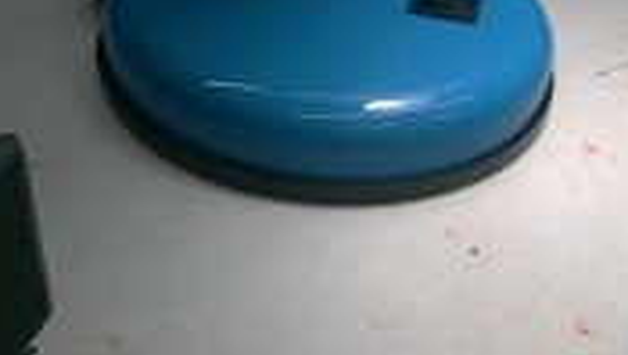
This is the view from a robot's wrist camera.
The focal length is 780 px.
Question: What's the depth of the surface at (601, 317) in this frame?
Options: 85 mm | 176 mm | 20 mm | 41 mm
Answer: 176 mm

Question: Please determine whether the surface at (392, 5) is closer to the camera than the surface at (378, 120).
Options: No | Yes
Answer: No

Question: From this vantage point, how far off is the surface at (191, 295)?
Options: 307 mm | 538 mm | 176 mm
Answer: 176 mm

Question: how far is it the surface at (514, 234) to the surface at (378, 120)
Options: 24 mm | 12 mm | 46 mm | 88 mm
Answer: 46 mm

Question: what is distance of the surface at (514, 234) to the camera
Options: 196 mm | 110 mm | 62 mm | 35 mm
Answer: 196 mm

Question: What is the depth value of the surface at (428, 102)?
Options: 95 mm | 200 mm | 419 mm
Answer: 200 mm

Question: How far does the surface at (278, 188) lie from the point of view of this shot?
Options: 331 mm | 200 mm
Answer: 200 mm

